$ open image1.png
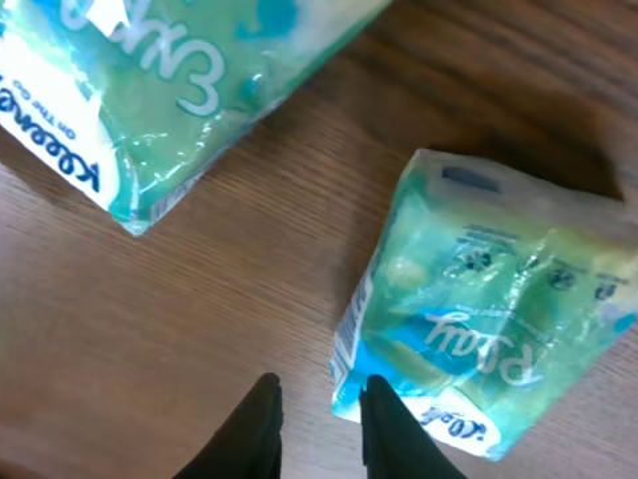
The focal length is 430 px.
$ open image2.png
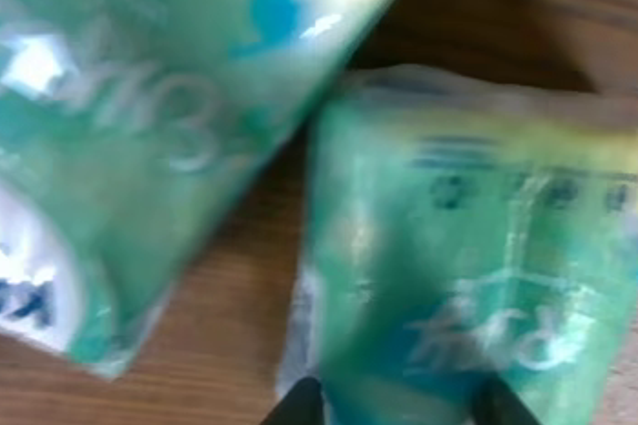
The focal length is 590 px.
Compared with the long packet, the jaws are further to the right in the image.
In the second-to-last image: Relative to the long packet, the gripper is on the left.
